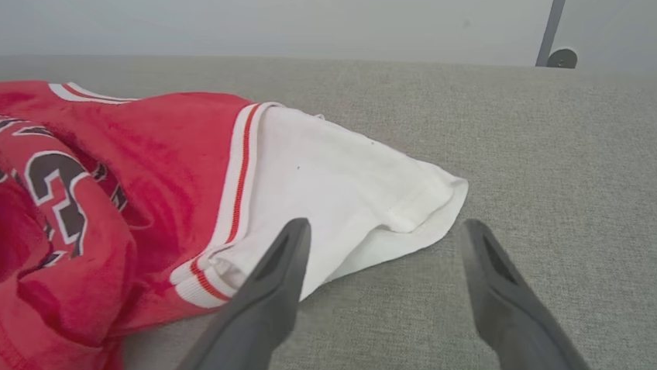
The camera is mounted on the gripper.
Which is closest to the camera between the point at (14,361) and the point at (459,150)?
The point at (14,361)

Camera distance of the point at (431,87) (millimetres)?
318 millimetres

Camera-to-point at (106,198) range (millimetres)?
188 millimetres

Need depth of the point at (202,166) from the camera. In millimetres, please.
218 millimetres

